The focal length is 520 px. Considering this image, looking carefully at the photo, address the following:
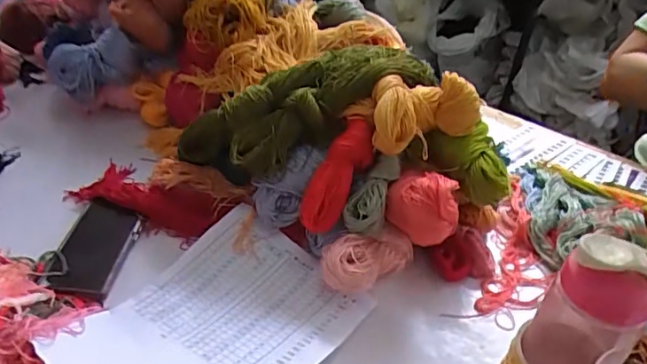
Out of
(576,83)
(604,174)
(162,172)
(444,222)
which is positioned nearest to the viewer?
(444,222)

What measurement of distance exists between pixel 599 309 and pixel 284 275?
0.326m

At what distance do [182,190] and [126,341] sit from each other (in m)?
0.219

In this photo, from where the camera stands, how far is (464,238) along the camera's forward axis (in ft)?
1.966

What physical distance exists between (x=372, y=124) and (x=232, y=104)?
17.3cm

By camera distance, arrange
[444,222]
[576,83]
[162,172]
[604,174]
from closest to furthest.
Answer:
1. [444,222]
2. [162,172]
3. [604,174]
4. [576,83]

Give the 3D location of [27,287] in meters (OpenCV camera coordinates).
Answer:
(-0.296, 0.105, 0.518)

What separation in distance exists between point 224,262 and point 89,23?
0.562 metres

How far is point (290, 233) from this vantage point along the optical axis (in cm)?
61.5

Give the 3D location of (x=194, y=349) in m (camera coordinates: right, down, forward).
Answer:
(-0.122, 0.158, 0.490)

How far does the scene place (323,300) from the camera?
0.558 meters

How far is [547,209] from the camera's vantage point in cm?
65.0

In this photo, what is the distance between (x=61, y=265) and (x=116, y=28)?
15.37 inches

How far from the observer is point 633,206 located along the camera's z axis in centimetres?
64.7

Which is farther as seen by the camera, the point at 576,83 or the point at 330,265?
the point at 576,83

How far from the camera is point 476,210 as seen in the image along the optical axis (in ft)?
2.064

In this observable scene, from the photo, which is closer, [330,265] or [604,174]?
[330,265]

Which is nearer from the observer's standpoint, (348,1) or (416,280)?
(416,280)

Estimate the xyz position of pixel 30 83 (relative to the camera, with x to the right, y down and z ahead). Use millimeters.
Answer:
(-512, -171, 904)

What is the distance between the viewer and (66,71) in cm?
77.6

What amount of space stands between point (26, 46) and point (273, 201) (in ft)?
2.308

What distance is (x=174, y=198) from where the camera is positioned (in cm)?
64.5

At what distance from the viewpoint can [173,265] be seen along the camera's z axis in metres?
0.586
